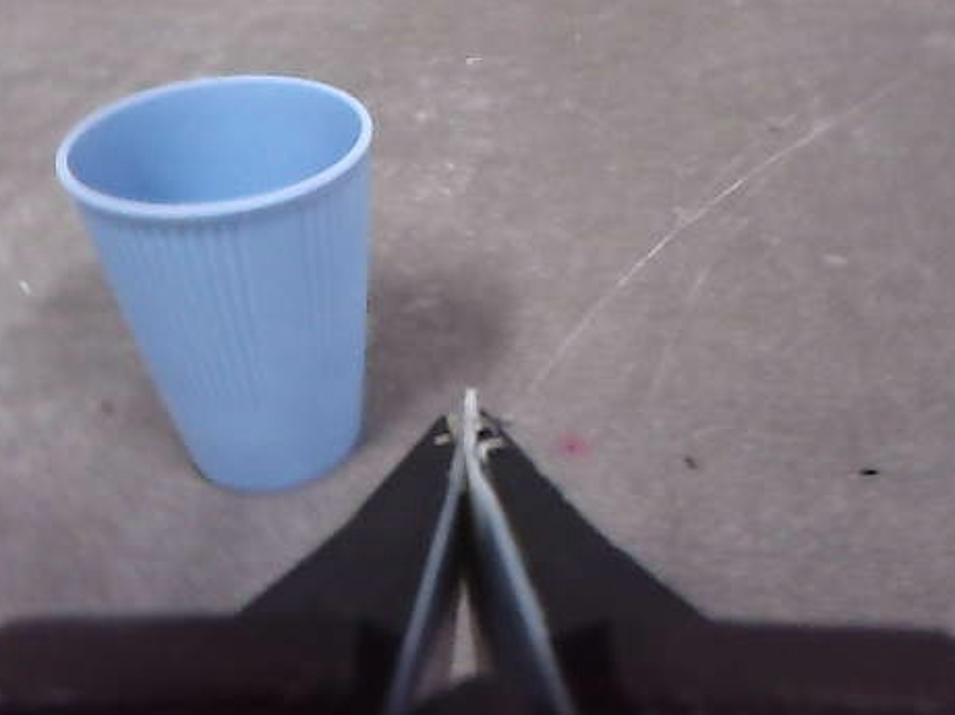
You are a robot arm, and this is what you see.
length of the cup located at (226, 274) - 12.3 centimeters
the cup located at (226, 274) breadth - 7.0 centimeters
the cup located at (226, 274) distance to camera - 23.1 centimeters
